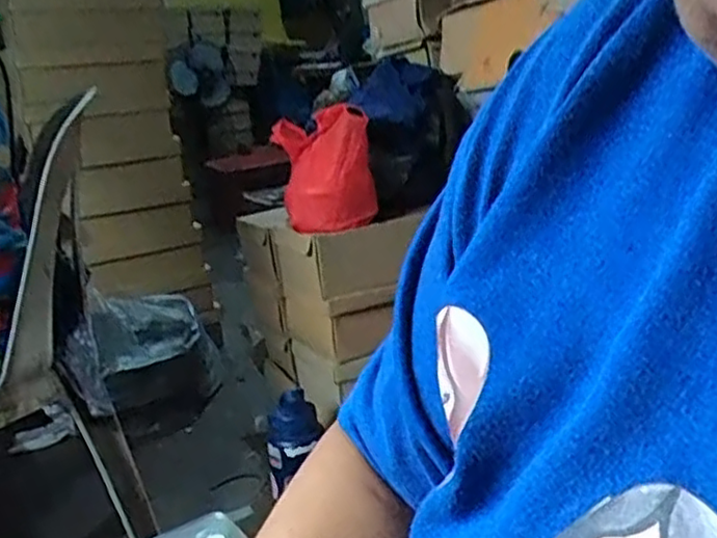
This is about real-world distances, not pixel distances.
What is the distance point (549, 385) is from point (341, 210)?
0.933 metres

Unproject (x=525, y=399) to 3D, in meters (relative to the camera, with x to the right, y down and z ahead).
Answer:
(0.045, 0.035, 0.195)

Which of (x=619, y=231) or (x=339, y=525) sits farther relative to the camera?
(x=339, y=525)

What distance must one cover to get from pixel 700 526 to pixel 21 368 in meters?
0.946

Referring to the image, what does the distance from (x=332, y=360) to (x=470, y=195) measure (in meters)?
0.903

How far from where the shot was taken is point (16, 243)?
0.932 metres

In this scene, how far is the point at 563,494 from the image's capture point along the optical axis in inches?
6.78

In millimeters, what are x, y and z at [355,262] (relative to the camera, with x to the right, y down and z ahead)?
(-4, -11, 1147)

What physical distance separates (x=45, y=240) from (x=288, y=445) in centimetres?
44.0

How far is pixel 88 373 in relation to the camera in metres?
1.053

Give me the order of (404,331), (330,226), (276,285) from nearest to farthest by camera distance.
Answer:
(404,331)
(330,226)
(276,285)

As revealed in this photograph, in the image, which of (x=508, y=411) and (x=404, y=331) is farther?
(x=404, y=331)

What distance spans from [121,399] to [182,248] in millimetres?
615

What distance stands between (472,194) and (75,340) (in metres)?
0.920

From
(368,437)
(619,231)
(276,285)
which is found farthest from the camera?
(276,285)

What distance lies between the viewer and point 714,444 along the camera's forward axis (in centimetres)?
15.4

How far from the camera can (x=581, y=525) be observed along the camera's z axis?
0.548ft

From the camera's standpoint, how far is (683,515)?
15.2cm

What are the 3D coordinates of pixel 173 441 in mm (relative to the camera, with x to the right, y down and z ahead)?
(-397, 370, 1564)

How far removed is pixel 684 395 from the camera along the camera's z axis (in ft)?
0.532

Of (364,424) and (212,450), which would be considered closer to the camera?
(364,424)

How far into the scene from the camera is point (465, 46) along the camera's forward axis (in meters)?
1.150

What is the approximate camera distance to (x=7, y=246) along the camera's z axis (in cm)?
92.0
